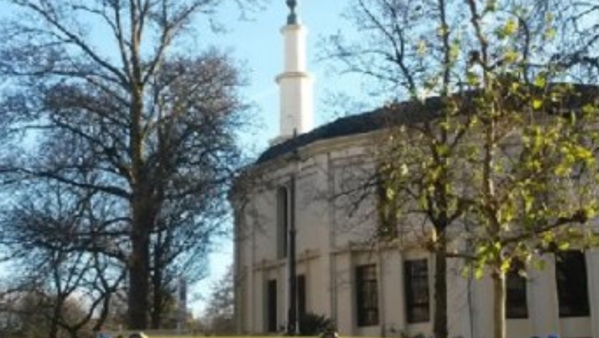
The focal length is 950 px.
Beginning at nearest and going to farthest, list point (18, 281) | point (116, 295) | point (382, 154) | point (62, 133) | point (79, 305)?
point (382, 154) < point (62, 133) < point (18, 281) < point (116, 295) < point (79, 305)

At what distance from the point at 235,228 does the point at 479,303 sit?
1279 cm

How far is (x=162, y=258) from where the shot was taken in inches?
1528

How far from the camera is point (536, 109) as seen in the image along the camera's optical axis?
18088mm

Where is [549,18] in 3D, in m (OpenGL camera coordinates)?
(4.89, 2.95, -18.48)

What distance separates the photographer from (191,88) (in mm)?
33605

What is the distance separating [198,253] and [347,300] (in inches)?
470

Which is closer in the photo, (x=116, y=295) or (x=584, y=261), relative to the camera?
(x=584, y=261)

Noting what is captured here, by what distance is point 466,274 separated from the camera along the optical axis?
64.7 feet

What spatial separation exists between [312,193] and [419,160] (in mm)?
28589

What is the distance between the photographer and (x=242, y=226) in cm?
3751

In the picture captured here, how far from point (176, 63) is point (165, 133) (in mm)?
2668

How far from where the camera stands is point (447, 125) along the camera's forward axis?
17539 millimetres

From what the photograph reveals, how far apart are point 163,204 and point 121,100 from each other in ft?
14.4

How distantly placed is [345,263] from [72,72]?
19.5m

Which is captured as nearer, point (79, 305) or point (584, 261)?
point (584, 261)

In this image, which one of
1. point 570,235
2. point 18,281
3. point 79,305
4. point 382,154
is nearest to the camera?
point 570,235

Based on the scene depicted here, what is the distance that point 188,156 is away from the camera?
3286cm

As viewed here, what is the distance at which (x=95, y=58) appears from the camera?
35407 millimetres

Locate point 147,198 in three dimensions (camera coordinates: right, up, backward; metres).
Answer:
(-5.06, -1.01, -32.17)

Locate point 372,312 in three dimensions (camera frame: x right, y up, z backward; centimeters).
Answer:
(366, -725, -4755)

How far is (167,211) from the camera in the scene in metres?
32.7

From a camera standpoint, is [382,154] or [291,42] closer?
[382,154]
